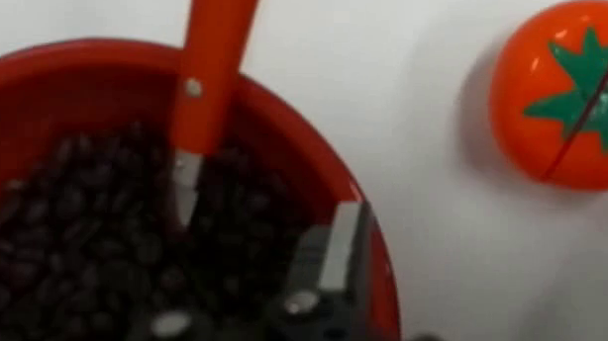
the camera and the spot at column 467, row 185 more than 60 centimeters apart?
No.
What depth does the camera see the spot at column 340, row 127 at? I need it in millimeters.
253 millimeters.
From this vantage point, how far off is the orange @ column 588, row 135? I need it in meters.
0.186 meters.
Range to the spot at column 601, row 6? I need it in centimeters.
19.2 centimeters.
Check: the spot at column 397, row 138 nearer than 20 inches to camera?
Yes.
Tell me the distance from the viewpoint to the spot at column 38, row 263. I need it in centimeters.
25.1 centimeters.
